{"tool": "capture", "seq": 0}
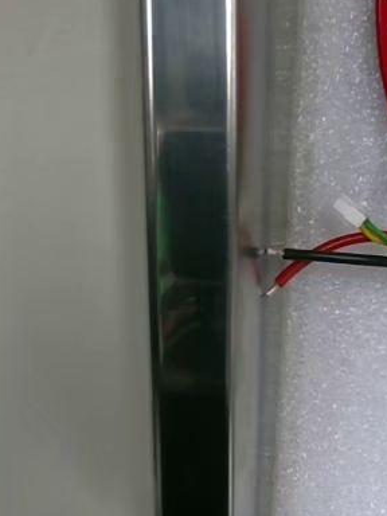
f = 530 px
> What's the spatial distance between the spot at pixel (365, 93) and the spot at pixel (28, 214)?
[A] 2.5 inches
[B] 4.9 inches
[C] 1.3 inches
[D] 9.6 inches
A
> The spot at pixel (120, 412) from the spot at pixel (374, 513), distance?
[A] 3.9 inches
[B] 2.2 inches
B
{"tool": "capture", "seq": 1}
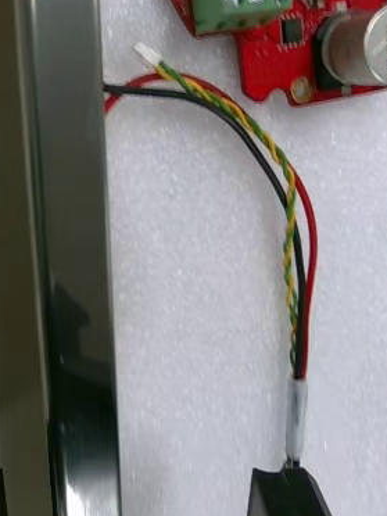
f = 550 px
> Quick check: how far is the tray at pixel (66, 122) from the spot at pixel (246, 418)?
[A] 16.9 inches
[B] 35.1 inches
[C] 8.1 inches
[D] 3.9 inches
D
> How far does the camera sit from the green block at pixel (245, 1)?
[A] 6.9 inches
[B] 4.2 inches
B
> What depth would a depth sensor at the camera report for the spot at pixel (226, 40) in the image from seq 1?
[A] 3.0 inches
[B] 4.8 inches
B
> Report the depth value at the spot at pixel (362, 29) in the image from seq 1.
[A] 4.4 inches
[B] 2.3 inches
A
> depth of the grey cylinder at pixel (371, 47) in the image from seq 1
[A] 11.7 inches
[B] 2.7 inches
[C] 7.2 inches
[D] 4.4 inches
D
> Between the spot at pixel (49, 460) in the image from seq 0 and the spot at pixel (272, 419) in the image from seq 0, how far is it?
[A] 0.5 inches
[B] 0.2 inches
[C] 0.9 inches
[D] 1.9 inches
D
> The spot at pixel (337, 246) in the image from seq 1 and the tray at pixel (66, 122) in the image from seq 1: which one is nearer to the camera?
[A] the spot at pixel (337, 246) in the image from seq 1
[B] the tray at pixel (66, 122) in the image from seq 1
B
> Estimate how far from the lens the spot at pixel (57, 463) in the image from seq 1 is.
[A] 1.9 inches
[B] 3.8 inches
B
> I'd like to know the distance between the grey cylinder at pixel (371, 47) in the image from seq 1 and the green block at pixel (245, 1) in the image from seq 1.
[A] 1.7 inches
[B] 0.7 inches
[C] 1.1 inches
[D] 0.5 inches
C
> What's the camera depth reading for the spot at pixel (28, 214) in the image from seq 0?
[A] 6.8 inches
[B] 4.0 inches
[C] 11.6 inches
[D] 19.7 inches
B
